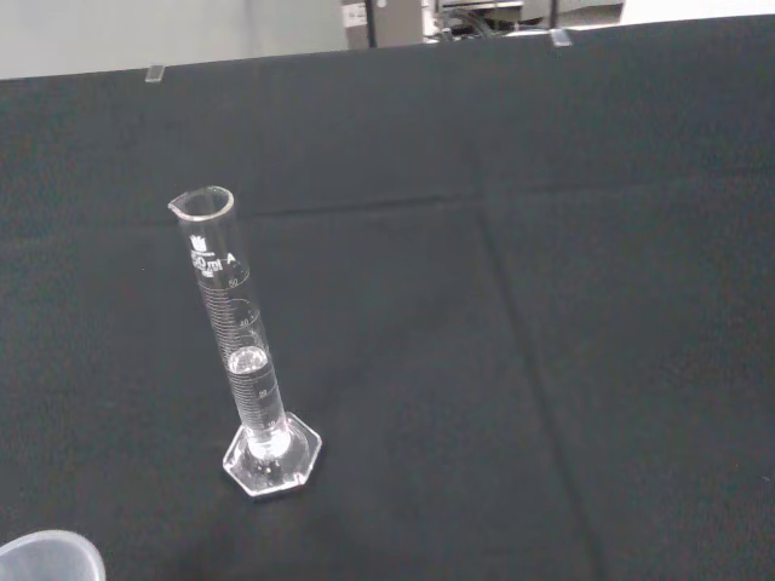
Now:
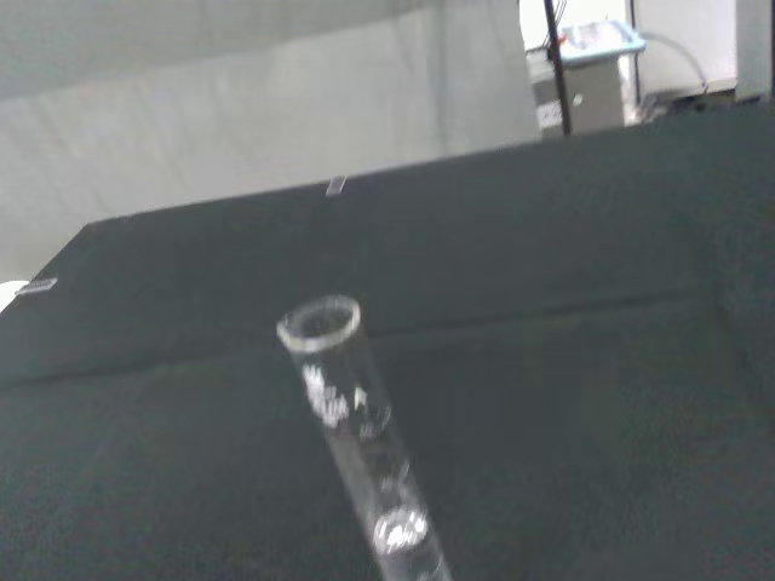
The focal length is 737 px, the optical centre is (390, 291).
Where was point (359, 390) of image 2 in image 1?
[229, 254]
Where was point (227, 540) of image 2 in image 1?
[81, 386]
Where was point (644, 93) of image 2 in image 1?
[442, 3]
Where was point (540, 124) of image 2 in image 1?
[345, 22]
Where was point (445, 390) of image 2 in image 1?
[268, 268]
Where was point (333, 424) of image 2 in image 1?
[210, 275]
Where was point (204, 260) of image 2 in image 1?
[19, 139]
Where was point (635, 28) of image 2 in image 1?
out of view
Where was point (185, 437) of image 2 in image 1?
[27, 304]
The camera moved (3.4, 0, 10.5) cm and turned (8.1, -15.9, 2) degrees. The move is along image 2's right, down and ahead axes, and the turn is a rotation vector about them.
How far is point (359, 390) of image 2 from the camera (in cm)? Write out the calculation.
Match in image 1: (229, 254)
Lens distortion: small
With the camera's turn undone = (229, 254) rotated by (-8.1, 15.9, -2) degrees = (437, 361)
Disparity in x = 437 − 359 = 78 px
Pixels from centre = 437 − 390 = 47 px
Depth = (focal length × move right − pixels from centre × move ahead) ÷ disparity = (737 × 3.4 − 47 × 10.5) ÷ 78 = (2505.8 − 493.5) ÷ 78 = 2012.3 ÷ 78 = 25.8 cm
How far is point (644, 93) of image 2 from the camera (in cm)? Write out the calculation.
Match in image 1: (442, 3)
Lens distortion: small
With the camera's turn undone = (442, 3) rotated by (-8.1, 15.9, -2) degrees = (641, 100)
Disparity in y = 100 − 93 = 7 px, too small to triangulate
Estimated depth ≈ 241.6 cm
